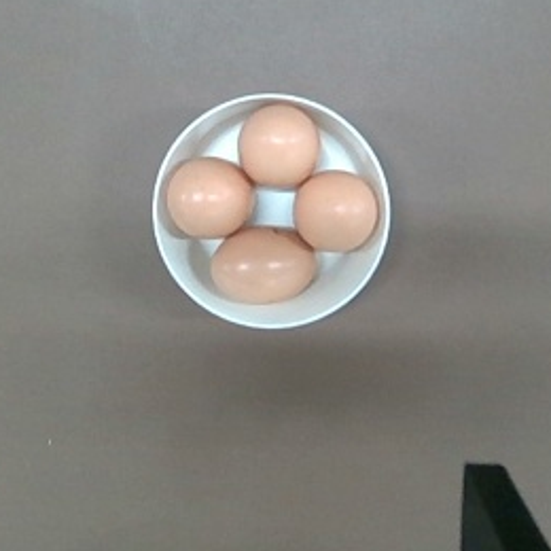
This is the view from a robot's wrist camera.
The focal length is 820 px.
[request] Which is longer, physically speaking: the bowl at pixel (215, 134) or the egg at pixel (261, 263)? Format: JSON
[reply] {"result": "bowl"}
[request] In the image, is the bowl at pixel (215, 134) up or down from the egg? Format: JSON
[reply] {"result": "up"}
